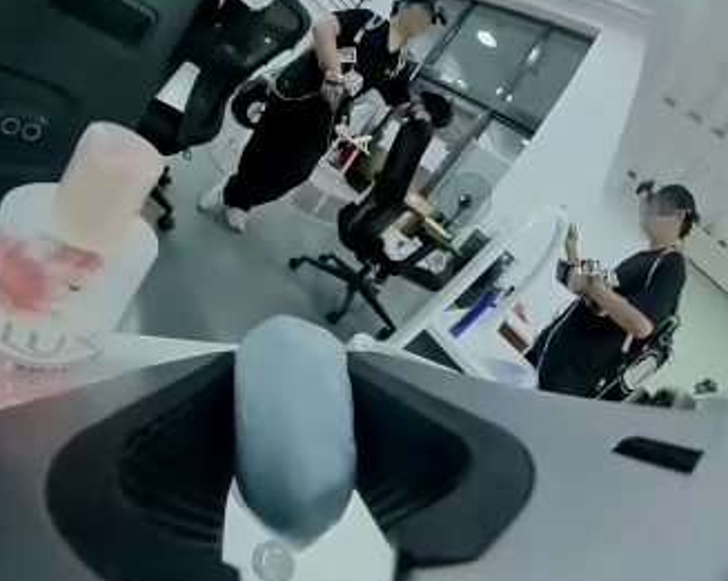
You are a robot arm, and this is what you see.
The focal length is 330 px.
Q: Looking at this photo, what's the depth of the spot at (470, 341)? Roughly is fine. Tell me briefly.
A: Depth: 1.2 m.
Q: For the log: distance between the spot at (266, 52) and the spot at (319, 94)? Roughly is fine. Tell me briefly.
A: Looks like 0.4 m.
Q: Depth reading at the spot at (319, 94)? Roughly is fine. Answer in a sentence.
A: It's 1.3 m away.
Q: What's the length of the vector from the spot at (470, 341) to the spot at (526, 163)? Roughly is fine. Tell me briefly.
A: roughly 4.0 m
Q: Relative to the spot at (199, 259), how far back does the spot at (435, 70) sit? Roughly is fine. Tell me briefly.
A: By about 3.7 m.
Q: Find the distance between the spot at (199, 259) and the spot at (81, 174). Roughly is fine. Tell me briefly.
A: Approximately 1.3 m.
Q: Is the separation between the spot at (81, 174) and the camera under 0.05 m? (yes/no)
A: no
Q: How far off is the spot at (266, 52) from whoever took this picture? Roughly is fine. Answer in a sentence.
A: That's 0.9 m.
